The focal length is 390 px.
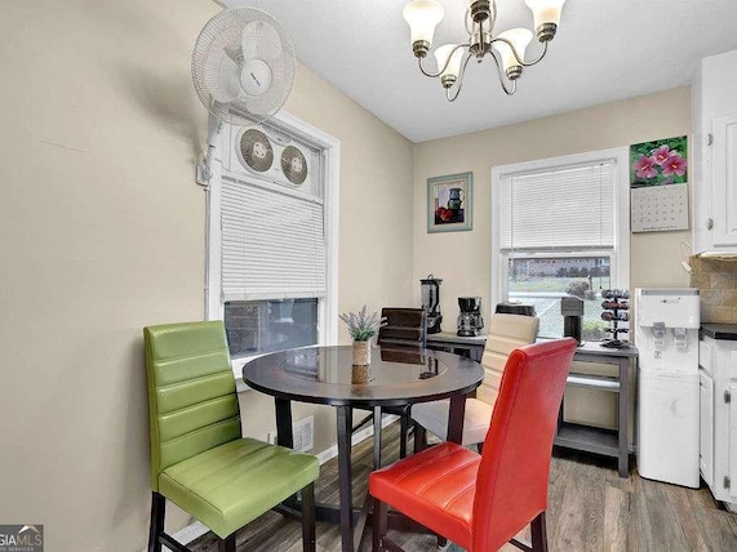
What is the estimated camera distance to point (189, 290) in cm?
188

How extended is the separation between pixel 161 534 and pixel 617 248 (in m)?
3.23

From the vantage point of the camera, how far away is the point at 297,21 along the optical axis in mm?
2118

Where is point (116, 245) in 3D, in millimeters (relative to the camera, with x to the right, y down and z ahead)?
(-1023, -123, 1602)

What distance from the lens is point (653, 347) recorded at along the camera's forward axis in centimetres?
241

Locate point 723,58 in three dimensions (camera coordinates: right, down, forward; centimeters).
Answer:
(211, -129, 229)

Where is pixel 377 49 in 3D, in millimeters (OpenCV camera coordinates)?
(55, -1362, 2347)

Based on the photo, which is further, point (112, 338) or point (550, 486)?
point (550, 486)

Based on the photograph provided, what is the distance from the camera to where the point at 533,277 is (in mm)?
3282

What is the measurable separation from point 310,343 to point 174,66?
1.79m

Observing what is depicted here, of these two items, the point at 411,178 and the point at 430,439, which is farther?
the point at 411,178

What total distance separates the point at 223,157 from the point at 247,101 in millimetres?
502

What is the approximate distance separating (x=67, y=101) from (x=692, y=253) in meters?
3.57

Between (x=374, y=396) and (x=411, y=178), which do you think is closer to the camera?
(x=374, y=396)

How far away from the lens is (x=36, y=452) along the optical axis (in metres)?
1.37

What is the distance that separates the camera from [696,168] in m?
2.56

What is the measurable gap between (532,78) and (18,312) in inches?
119

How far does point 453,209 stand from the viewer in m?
3.64

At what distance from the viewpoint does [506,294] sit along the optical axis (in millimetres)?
3371

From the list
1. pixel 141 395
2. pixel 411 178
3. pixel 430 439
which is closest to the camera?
pixel 141 395

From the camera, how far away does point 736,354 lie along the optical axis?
6.67 ft

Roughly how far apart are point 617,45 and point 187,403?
2.96 metres

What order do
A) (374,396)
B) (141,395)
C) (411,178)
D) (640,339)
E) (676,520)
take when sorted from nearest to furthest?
(374,396) < (141,395) < (676,520) < (640,339) < (411,178)
